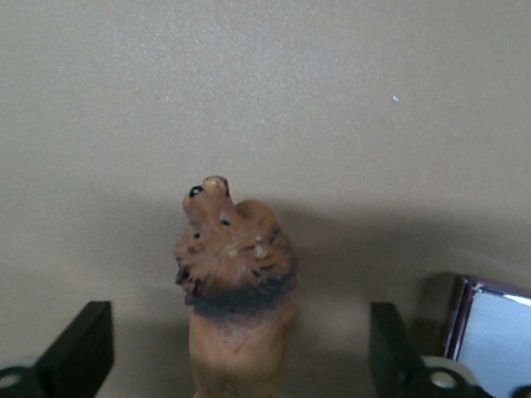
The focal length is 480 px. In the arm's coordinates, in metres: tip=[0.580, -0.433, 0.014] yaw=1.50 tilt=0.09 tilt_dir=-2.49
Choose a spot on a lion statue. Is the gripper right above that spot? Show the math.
Lion statue: at (232, 310)
Going straight down, the gripper lands at: (241, 316)
Error right in the image ≈ 0.004 m
Error up in the image ≈ 0.018 m
Image right, in the arm's axes = (cos(yaw), sin(yaw)) = (cos(1.50), sin(1.50)) = (0.071, 0.997)
Image up, in the arm's axes = (-sin(yaw), cos(yaw)) = (-0.997, 0.071)
Move = error right · image right + error up · image up = 0.004 · (0.071, 0.997) + 0.018 · (-0.997, 0.071) = (-0.018, 0.005) m
New position = tip + move = (0.580, -0.433) + (-0.018, 0.005) = (0.562, -0.428) m
Distance to move = √((-0.018)² + 0.005²) = 0.019 m
Lined up (within 0.02 m)? 0.019 < 0.02, so yes
